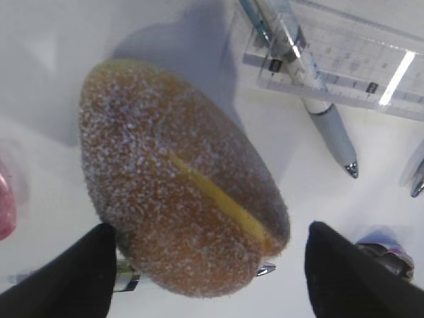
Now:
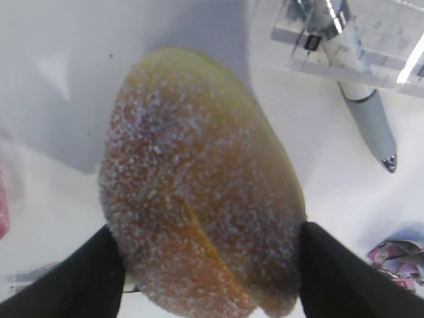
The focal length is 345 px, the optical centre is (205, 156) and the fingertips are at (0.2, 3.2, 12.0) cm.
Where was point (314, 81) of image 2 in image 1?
[281, 98]
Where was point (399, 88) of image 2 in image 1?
[352, 102]
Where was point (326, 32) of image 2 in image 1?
[287, 57]
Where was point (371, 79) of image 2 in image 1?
[327, 95]
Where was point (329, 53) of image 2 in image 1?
[290, 73]
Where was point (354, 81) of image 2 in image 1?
[313, 96]
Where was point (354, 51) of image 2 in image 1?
[311, 72]
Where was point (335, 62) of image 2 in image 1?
[296, 81]
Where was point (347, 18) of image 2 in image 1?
[303, 46]
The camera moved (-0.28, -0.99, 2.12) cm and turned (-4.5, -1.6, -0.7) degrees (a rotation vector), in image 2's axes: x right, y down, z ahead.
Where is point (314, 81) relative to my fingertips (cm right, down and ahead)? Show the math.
Match in image 1: (281, 98)
Lens distortion: small
With the camera's turn undone = (281, 98) rotated by (4.5, 1.6, 0.7) degrees = (293, 70)
Parallax in x = 293 - 314 = -21 px
Pixels from centre = 293 - 205 = 88 px
Depth = (focal length · move right - pixels from centre · move ahead) / parallax = (345 · (-0.28) - 88 · 2.12) / (-21) = (-96.6 - 186.56) / (-21) = -283.16 / (-21) = 13.5 cm
Right of the camera = (x - centre x) · depth / focal length = (314 - 205) · 13.5 / 345 = 4.3 cm
Down from the camera = (y - centre y) · depth / focal length = (81 - 156) · 13.5 / 345 = -2.9 cm
From the fingertips = (right, down, depth) - fingertips = (4.3, -2.9, 13.5) - (0.2, 3.2, 12.0) = (4.1, -6.1, 1.5) cm
Would the fingertips close on that exact spot? no
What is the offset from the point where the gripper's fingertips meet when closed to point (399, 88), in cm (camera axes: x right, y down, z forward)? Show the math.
Match in image 1: (352, 102)
Lens distortion: small
With the camera's turn undone = (352, 102) rotated by (4.5, 1.6, 0.7) degrees = (367, 75)
Parallax in x = 367 - 399 = -32 px
Pixels from centre = 367 - 205 = 162 px
Depth = (focal length · move right - pixels from centre · move ahead) / parallax = (345 · (-0.28) - 162 · 2.12) / (-32) = (-96.6 - 343.44) / (-32) = -440.04 / (-32) = 13.8 cm
Right of the camera = (x - centre x) · depth / focal length = (399 - 205) · 13.8 / 345 = 7.8 cm
Down from the camera = (y - centre y) · depth / focal length = (88 - 156) · 13.8 / 345 = -2.7 cm
From the fingertips = (right, down, depth) - fingertips = (7.8, -2.7, 13.8) - (0.2, 3.2, 12.0) = (7.6, -5.9, 1.8) cm
Would the fingertips close on that exact spot? no
